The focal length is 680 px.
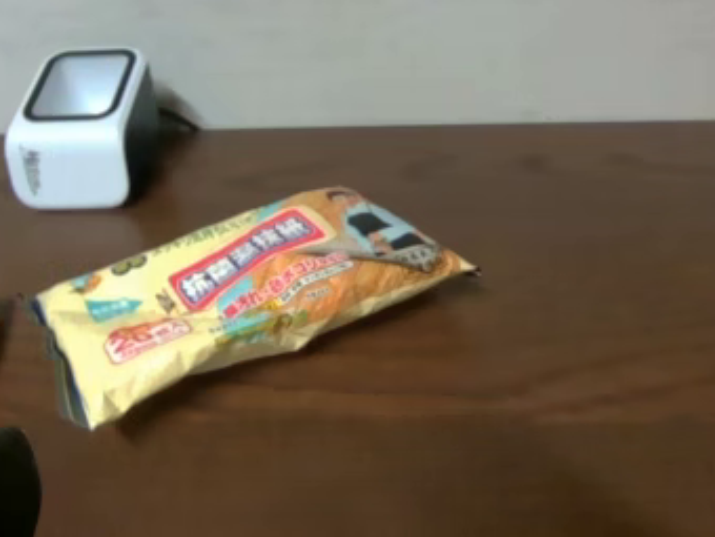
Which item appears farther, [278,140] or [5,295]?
[278,140]

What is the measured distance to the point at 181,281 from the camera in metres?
0.368

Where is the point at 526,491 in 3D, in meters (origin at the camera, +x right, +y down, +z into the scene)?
(0.071, 0.093, 0.288)

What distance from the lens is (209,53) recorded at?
575mm

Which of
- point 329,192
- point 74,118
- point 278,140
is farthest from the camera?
point 278,140

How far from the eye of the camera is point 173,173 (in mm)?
555

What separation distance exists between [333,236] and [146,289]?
104 mm

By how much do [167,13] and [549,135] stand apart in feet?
1.108

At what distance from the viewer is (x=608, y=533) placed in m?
0.269

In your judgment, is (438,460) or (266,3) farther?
(266,3)

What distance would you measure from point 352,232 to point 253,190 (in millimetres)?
171

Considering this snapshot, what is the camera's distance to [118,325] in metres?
0.337

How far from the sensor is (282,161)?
1.843 feet

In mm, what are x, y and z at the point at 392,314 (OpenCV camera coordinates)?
(20, 26, 388)

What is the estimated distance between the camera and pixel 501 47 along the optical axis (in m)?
0.553

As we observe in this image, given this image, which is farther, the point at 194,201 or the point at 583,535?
the point at 194,201

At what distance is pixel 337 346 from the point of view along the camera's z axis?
1.210 feet

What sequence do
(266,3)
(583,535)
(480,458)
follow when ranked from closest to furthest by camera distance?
(583,535) < (480,458) < (266,3)

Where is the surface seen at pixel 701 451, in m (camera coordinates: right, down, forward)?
(0.150, 0.080, 0.298)

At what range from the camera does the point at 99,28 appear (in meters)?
0.568

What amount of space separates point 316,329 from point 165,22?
0.349m

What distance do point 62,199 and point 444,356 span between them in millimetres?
315

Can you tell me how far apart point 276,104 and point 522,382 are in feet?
1.190
